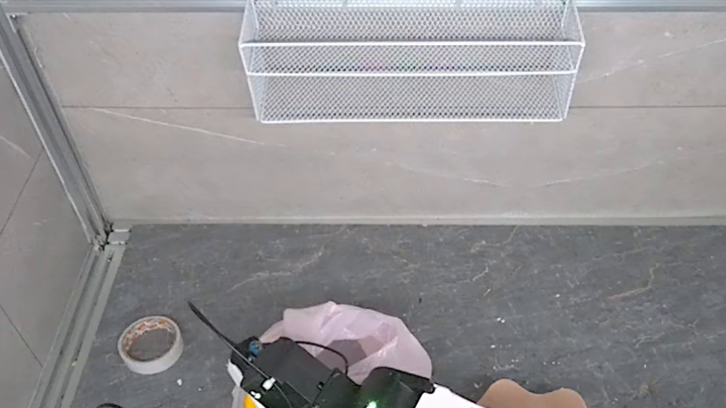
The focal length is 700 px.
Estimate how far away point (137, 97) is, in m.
1.069
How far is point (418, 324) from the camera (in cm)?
109.7
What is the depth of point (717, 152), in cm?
115.6
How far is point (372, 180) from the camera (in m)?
1.189
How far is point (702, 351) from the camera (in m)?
1.067
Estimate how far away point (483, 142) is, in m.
1.138
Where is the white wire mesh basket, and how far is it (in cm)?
(313, 67), 89.8 cm
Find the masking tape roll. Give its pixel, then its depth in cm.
(136, 324), 107.3 cm
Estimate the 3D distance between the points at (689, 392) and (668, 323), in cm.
12.4
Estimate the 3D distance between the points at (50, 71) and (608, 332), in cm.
92.7
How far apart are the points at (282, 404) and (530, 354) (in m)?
0.533
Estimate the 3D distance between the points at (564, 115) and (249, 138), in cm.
50.3
